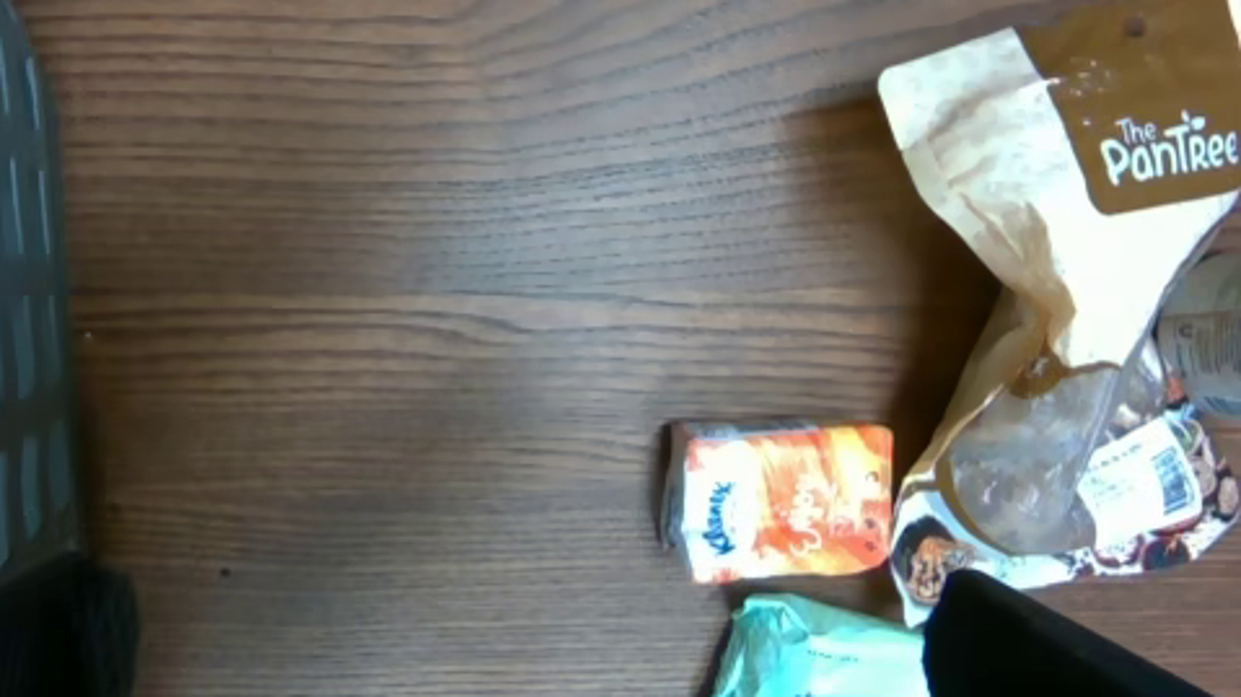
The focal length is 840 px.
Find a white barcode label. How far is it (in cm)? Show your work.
Position in the image: (1138, 491)
Endpoints: (1119, 438), (1153, 531)
Apparent span = √((1153 - 1119)² + (531 - 438)²) = 99 px
True span ≈ 3.6 cm
Depth = focal length · true span / apparent span = 840 · 3.6 / 99 = 30.5 cm
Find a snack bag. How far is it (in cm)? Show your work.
Position in the image: (775, 488)
Endpoints: (664, 502), (889, 502)
Apparent span = 889 - 664 = 225 px
True span ≈ 7.9 cm
Depth = focal length · true span / apparent span = 840 · 7.9 / 225 = 29.5 cm
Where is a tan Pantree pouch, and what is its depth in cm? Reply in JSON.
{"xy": [1086, 125], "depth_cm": 24.7}
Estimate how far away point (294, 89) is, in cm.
29.3
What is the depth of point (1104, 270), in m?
0.244
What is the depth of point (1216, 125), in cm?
25.5
